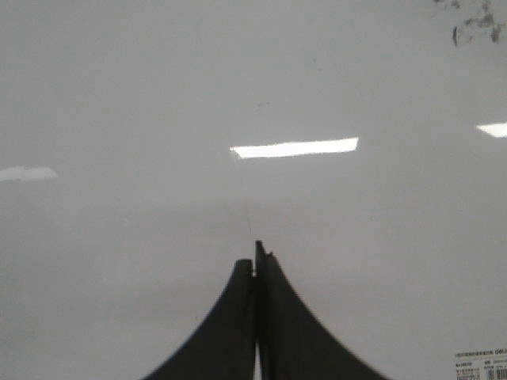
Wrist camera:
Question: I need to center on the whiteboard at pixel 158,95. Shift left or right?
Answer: left

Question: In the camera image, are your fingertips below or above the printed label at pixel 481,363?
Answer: above

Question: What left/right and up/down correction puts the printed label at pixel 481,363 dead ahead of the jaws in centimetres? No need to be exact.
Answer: 18 to the right, then 18 down

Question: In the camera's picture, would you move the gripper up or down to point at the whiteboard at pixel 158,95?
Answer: up

